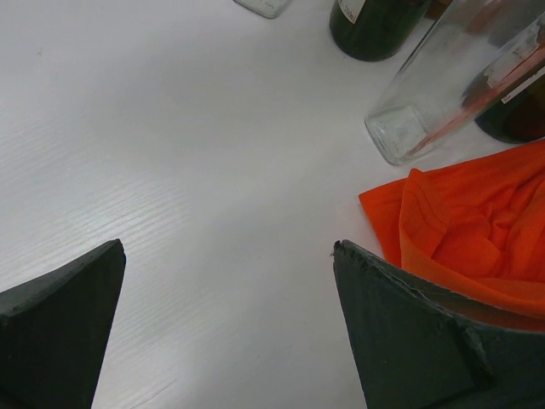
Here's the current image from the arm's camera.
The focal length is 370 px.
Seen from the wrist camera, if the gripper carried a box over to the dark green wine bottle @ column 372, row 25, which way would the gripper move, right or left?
right

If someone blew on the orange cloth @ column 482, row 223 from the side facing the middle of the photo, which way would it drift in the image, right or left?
right

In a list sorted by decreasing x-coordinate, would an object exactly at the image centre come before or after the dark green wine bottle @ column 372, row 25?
after

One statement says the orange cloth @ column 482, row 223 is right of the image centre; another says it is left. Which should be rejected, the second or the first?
the second

